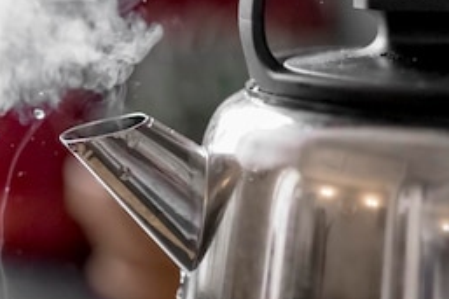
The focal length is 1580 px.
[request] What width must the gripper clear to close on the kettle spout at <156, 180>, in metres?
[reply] Looks like 0.031 meters.
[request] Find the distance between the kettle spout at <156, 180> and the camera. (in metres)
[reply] About 0.513 meters from the camera.
